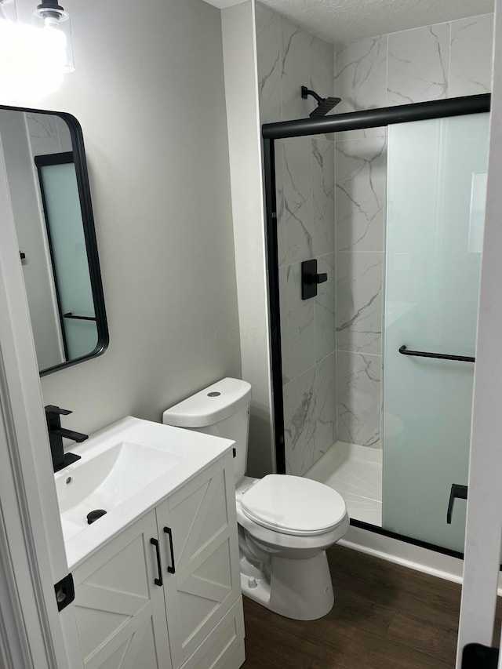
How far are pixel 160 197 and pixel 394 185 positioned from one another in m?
0.94

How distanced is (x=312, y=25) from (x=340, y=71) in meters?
0.43

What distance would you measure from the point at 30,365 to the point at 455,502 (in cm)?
190

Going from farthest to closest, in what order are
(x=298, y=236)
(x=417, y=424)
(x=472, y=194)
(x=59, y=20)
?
(x=298, y=236) → (x=417, y=424) → (x=472, y=194) → (x=59, y=20)

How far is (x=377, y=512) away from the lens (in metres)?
2.65

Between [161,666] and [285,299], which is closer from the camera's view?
[161,666]

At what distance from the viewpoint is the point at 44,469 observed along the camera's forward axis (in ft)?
3.11

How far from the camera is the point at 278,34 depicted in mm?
2395

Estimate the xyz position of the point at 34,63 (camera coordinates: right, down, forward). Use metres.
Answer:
(-0.61, -0.77, 1.49)

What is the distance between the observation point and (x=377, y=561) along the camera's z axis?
8.11 ft

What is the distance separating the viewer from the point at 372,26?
2.58 m

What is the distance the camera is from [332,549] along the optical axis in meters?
2.58

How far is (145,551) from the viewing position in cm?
145

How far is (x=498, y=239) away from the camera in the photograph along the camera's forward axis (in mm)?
372

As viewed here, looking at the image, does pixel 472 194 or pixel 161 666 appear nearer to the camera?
pixel 161 666

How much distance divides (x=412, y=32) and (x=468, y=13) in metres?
0.28

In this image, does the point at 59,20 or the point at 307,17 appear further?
the point at 307,17

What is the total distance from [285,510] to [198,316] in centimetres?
91

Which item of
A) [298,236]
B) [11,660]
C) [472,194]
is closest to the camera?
[11,660]

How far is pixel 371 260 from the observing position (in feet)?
10.0

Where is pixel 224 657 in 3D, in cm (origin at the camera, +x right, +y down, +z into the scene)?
(-9, 113, 184)

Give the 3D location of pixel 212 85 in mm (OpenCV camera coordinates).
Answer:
(-170, -1093, 2309)

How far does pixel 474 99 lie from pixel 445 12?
3.09 feet
